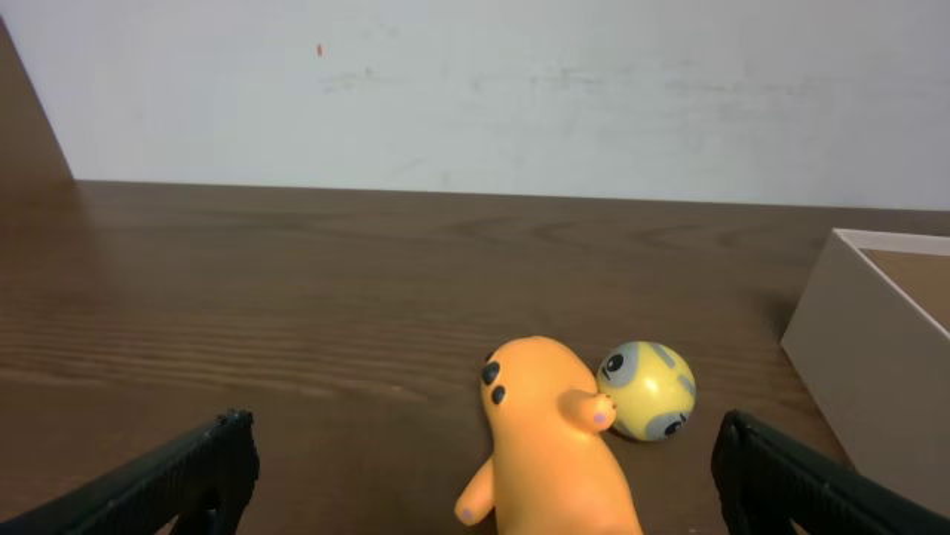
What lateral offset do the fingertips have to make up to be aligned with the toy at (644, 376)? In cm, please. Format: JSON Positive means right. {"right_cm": 9.8}
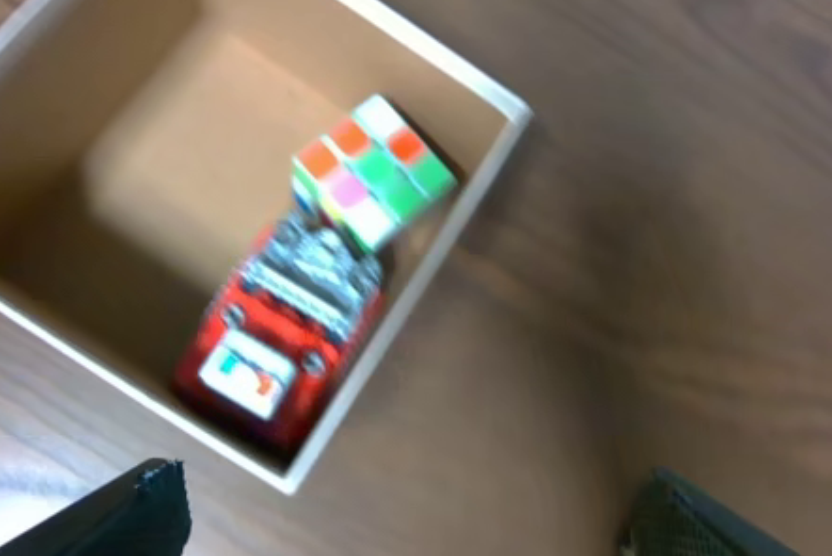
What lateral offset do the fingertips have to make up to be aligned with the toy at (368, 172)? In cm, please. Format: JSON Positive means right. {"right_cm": -1.8}
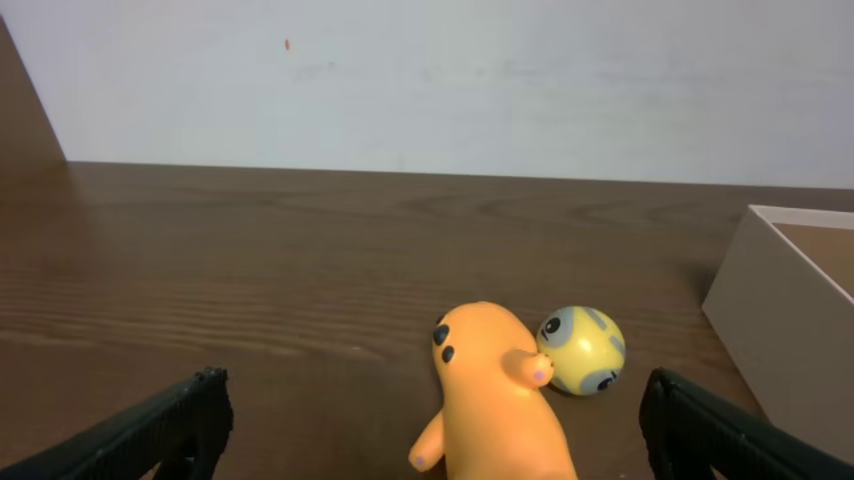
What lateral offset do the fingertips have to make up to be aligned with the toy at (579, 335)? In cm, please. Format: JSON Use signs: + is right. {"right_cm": 9.8}
